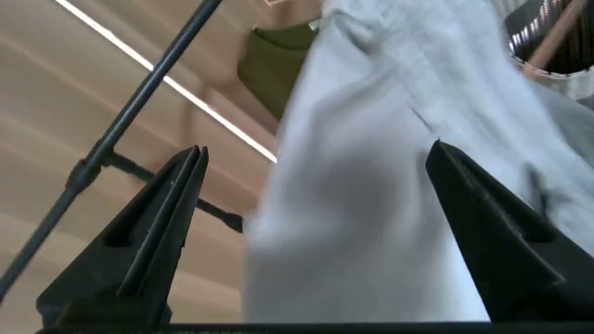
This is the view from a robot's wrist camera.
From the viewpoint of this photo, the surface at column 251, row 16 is 68.7 cm away.
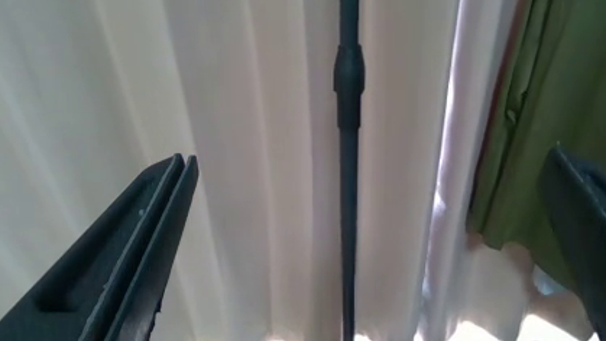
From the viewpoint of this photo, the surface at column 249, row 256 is 93.0 cm away.
